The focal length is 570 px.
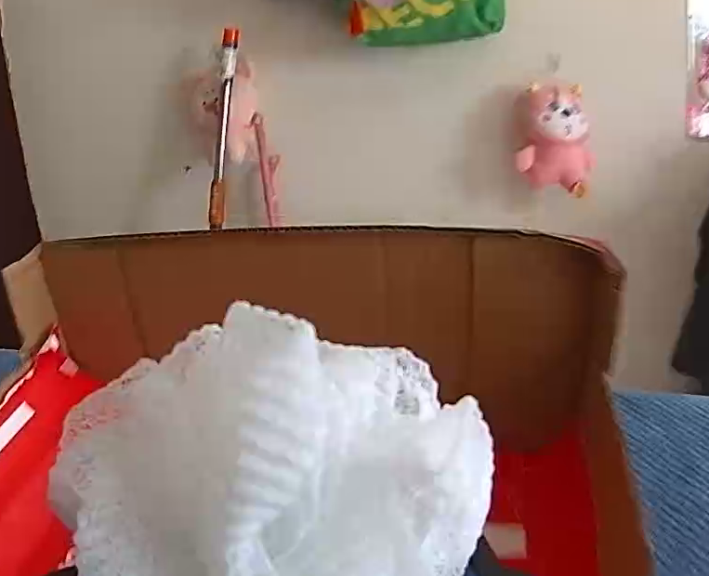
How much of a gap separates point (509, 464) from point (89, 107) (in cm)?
142.4

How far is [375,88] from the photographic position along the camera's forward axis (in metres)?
1.223

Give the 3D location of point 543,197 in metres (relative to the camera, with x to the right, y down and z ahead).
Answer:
(0.435, -0.216, 1.258)

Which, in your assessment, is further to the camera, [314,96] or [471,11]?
[314,96]

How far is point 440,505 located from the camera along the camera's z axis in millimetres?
84

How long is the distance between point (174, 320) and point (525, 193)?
107.5 cm

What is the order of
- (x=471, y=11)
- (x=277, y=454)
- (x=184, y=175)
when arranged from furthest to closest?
(x=184, y=175) → (x=471, y=11) → (x=277, y=454)

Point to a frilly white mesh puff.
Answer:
(276, 544)

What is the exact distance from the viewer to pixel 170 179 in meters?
1.400

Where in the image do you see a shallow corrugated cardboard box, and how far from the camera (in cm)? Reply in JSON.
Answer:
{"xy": [527, 303], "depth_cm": 29.6}

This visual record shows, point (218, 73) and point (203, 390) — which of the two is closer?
point (203, 390)

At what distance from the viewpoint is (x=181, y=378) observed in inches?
3.60

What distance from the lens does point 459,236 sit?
29.2cm

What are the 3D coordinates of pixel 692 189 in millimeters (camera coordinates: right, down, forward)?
(804, -260, 1173)

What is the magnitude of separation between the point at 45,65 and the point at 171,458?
160.3 centimetres

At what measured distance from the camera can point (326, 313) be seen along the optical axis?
1.058 feet

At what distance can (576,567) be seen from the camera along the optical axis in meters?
0.236

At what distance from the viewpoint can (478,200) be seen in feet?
4.225

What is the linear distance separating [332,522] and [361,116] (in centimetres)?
125.1
